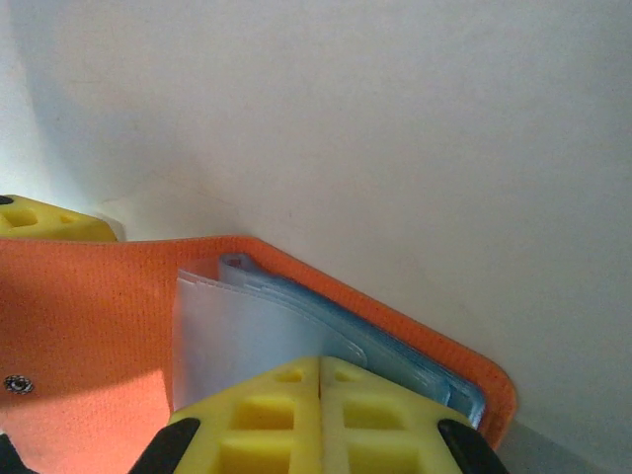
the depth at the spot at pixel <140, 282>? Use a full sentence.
Looking through the camera, the spot at pixel <140, 282> is about 4.4 inches away.
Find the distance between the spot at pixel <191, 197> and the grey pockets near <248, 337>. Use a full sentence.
Going straight from the spot at pixel <191, 197> to the grey pockets near <248, 337> covers 1.9 inches.
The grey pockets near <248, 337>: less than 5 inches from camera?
Yep
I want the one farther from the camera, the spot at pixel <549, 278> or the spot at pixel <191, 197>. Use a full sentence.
Out of the spot at pixel <549, 278> and the spot at pixel <191, 197>, the one further from the camera is the spot at pixel <191, 197>.
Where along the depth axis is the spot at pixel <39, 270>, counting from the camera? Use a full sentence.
The spot at pixel <39, 270> is at a depth of 4.4 inches.
